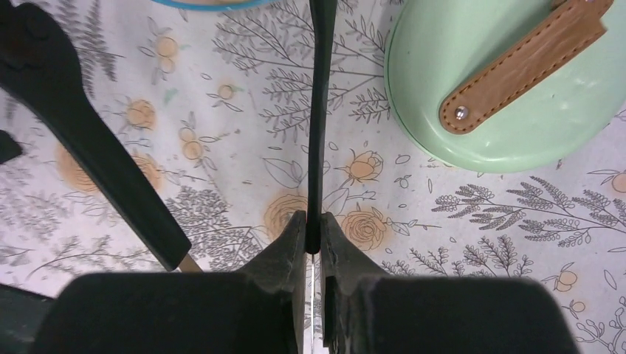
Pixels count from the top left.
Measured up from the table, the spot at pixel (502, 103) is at 0.031 m.
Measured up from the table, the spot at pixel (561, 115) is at 0.024 m.
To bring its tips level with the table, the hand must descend 0.044 m.
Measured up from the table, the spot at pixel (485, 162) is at 0.023 m.
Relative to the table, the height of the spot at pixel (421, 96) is 0.024 m.
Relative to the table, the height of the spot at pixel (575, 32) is 0.041 m.
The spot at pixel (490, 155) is 0.024 m above the table.
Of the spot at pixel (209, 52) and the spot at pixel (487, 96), the spot at pixel (209, 52) is lower.
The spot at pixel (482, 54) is 0.024 m above the table.
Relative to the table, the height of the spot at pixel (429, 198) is 0.000 m.
